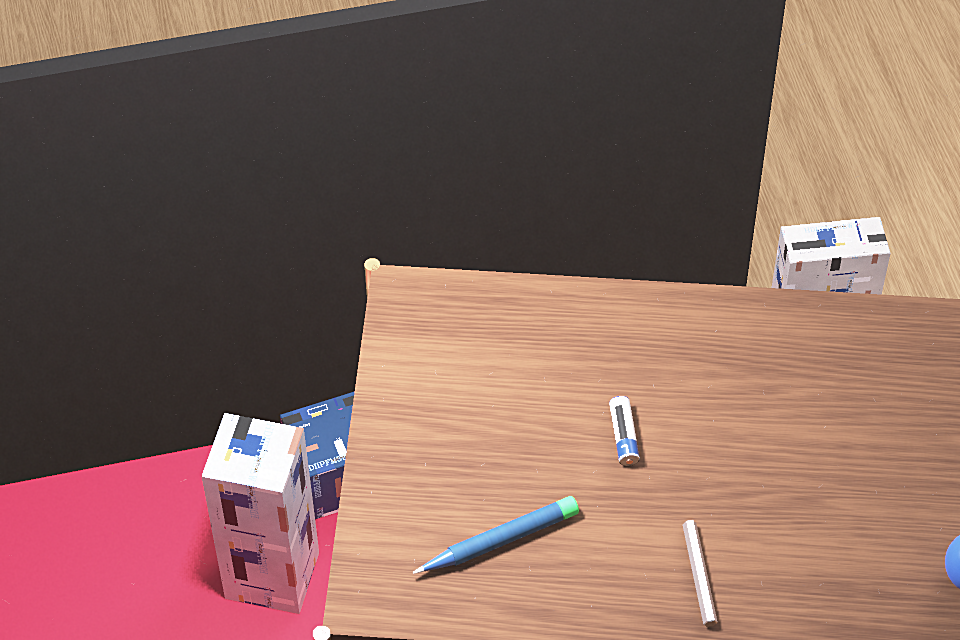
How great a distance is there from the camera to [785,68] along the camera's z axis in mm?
3492

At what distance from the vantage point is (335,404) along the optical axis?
2.023 metres

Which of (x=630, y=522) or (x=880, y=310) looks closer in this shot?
(x=630, y=522)

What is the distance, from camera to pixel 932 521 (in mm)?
1582

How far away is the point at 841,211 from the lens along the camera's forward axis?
3327 millimetres

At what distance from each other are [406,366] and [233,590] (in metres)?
0.400

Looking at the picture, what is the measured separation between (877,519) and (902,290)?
1.699m

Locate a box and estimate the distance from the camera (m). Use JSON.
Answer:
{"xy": [261, 512], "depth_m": 1.856}

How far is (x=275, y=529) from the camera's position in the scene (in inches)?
73.72

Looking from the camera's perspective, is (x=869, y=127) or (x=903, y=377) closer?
(x=903, y=377)

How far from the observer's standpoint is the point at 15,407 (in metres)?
2.553

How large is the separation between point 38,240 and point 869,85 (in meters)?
1.550

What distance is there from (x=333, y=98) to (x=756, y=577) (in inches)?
34.54

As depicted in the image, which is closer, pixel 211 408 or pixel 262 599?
pixel 262 599

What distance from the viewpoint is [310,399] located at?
8.750 ft

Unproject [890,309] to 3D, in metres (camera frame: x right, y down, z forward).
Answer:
(0.298, -0.008, 1.689)

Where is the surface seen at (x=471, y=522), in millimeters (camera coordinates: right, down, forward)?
(-6, 138, 1584)

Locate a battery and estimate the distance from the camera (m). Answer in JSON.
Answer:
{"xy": [624, 431], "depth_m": 1.610}

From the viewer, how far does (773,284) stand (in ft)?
6.758
